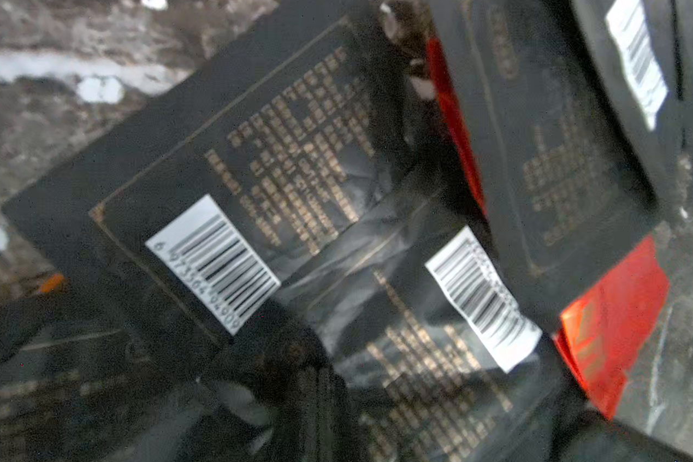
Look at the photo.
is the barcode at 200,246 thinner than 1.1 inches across yes
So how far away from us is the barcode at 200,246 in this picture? 3.1 inches
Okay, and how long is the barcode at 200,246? 1.0 inches
